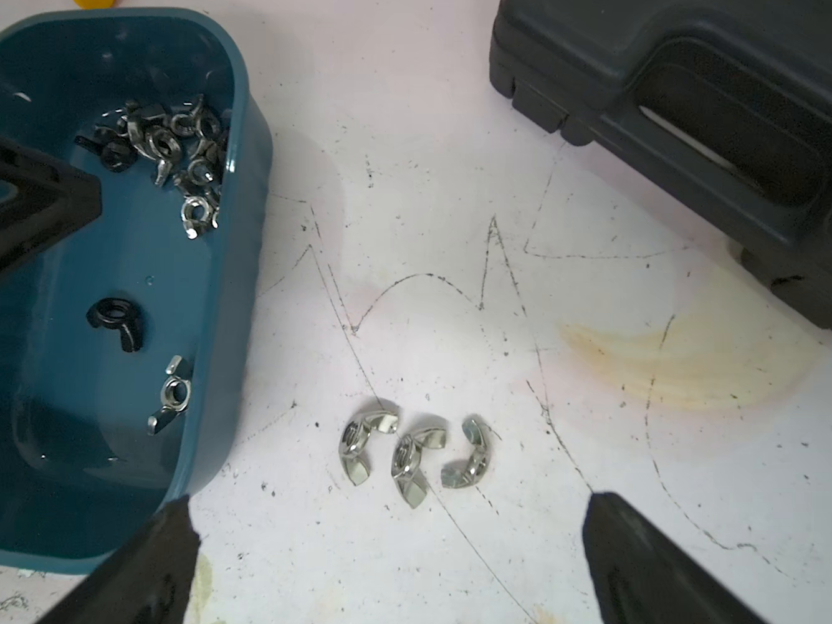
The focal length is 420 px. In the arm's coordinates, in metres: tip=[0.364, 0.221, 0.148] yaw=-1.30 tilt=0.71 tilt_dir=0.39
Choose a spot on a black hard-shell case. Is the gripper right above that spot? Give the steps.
Black hard-shell case: at (734, 108)
Where the gripper would land: (414, 450)
Error right in the picture ≈ 0.151 m
Error up in the picture ≈ 0.146 m
Picture right, in the arm's axes = (cos(yaw), sin(yaw)) = (cos(-1.30), sin(-1.30)) = (0.267, -0.964)
Picture up, in the arm's axes = (-sin(yaw), cos(yaw)) = (0.964, 0.267)
Move = error right · picture right + error up · picture up = 0.151 · (0.267, -0.964) + 0.146 · (0.964, 0.267) = (0.181, -0.107) m
Target = tip + move = (0.364, 0.221) + (0.181, -0.107) = (0.545, 0.114) m
Length of the move = √(0.181² + (-0.107)²) = 0.210 m
Lined up (within 0.02 m)? 0.210 ≥ 0.02, so no
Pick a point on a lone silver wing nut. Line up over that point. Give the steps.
Lone silver wing nut: at (174, 396)
Where the gripper would land: (414, 450)
Error right in the picture ≈ -0.139 m
Error up in the picture ≈ 0.023 m
Picture right, in the arm's axes = (cos(yaw), sin(yaw)) = (cos(-1.30), sin(-1.30)) = (0.267, -0.964)
Picture up, in the arm's axes = (-sin(yaw), cos(yaw)) = (0.964, 0.267)
Move = error right · picture right + error up · picture up = -0.139 · (0.267, -0.964) + 0.023 · (0.964, 0.267) = (-0.015, 0.140) m
Target = tip + move = (0.364, 0.221) + (-0.015, 0.140) = (0.349, 0.361) m
Length of the move = √((-0.015)² + 0.140²) = 0.141 m
Already lined up (within 0.02 m)? 0.141 ≥ 0.02, so no
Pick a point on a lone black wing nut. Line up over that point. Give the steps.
Lone black wing nut: at (115, 315)
Where the gripper would land: (414, 450)
Error right in the picture ≈ -0.179 m
Error up in the picture ≈ 0.067 m
Picture right, in the arm's axes = (cos(yaw), sin(yaw)) = (cos(-1.30), sin(-1.30)) = (0.267, -0.964)
Picture up, in the arm's axes = (-sin(yaw), cos(yaw)) = (0.964, 0.267)
Move = error right · picture right + error up · picture up = -0.179 · (0.267, -0.964) + 0.067 · (0.964, 0.267) = (0.017, 0.190) m
Target = tip + move = (0.364, 0.221) + (0.017, 0.190) = (0.381, 0.411) m
Length of the move = √(0.017² + 0.190²) = 0.191 m
Already lined up (within 0.02 m)? 0.191 ≥ 0.02, so no
